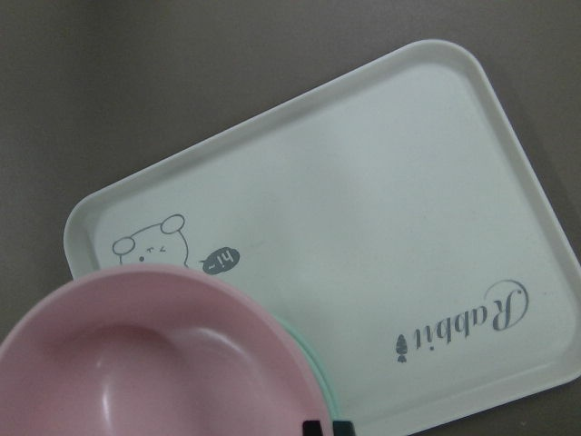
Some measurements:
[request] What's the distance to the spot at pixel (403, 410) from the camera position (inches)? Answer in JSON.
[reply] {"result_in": 10}
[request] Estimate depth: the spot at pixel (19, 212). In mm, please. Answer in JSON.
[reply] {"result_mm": 327}
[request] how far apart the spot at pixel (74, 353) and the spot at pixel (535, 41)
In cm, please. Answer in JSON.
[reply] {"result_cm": 31}
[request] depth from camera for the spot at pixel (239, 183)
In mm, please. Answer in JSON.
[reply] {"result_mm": 292}
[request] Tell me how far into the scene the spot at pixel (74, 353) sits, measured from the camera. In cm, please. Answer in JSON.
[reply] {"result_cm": 19}
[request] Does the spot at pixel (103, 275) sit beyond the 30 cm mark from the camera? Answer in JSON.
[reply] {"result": false}
